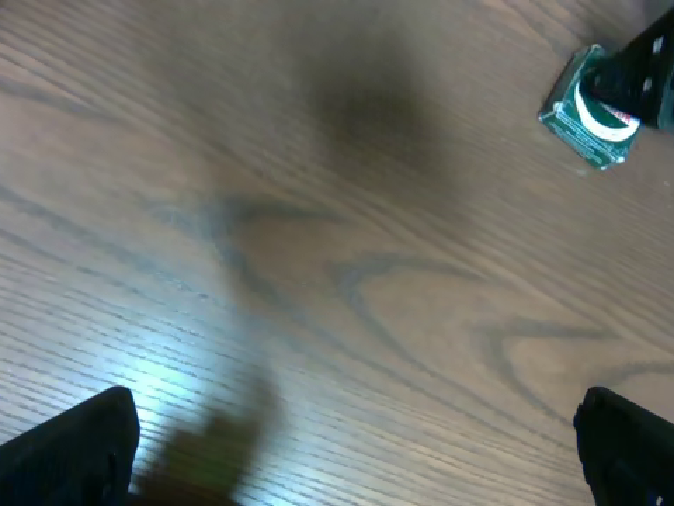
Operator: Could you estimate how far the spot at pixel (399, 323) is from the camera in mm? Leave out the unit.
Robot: 293
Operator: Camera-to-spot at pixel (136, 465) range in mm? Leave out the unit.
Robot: 253
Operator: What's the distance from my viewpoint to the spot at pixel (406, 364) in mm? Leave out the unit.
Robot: 292
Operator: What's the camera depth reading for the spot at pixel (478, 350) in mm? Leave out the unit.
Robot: 304
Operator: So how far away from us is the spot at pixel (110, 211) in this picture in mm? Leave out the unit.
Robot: 259
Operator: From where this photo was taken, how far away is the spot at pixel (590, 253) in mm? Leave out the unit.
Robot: 329
